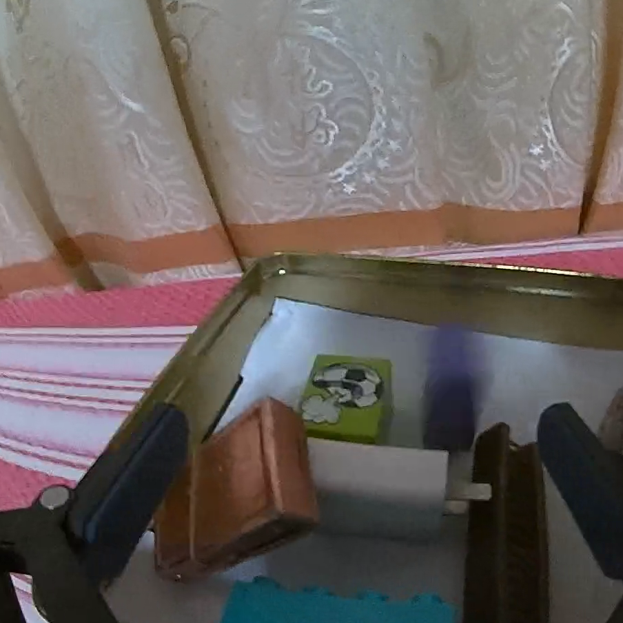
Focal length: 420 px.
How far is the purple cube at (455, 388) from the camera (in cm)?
19.9
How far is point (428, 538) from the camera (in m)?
0.13
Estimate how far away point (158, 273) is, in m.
0.30
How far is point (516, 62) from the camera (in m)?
0.23
